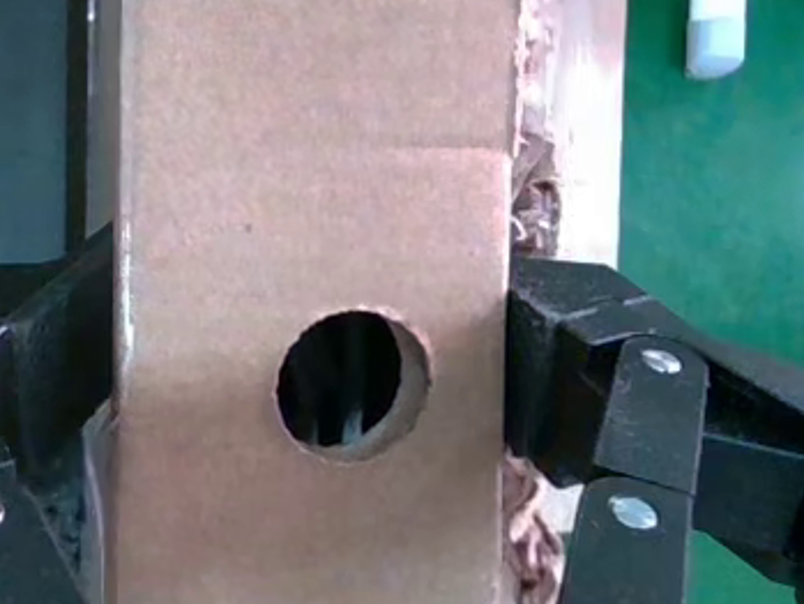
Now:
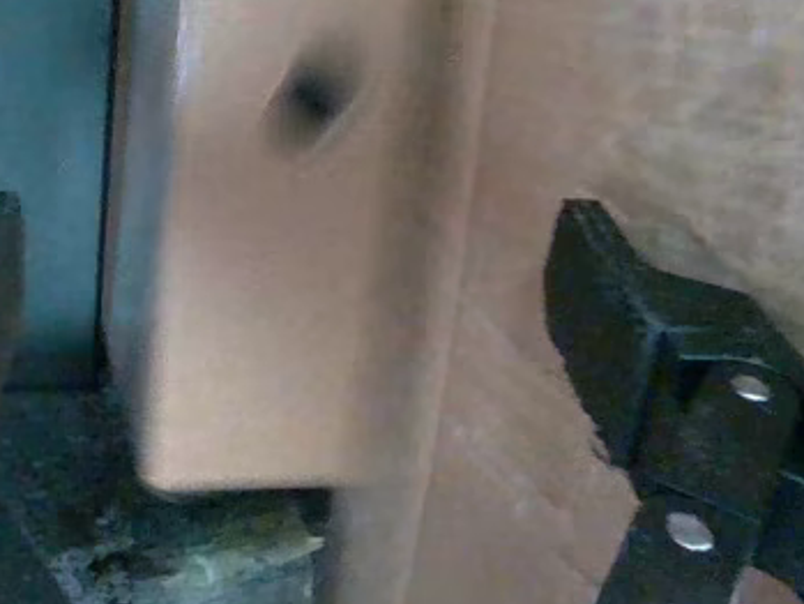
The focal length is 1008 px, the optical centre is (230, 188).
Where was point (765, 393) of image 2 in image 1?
on the gripper
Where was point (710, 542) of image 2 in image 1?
on the gripper
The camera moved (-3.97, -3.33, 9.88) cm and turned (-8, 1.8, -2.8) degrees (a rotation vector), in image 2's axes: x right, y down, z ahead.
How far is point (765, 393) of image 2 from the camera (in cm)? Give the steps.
Same point in image 1: it moves with the camera, so can't triangulate
Depth by eye ~ 10.8 cm
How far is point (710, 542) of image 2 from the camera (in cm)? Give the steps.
Same point in image 1: it moves with the camera, so can't triangulate
Depth by eye ~ 8.7 cm
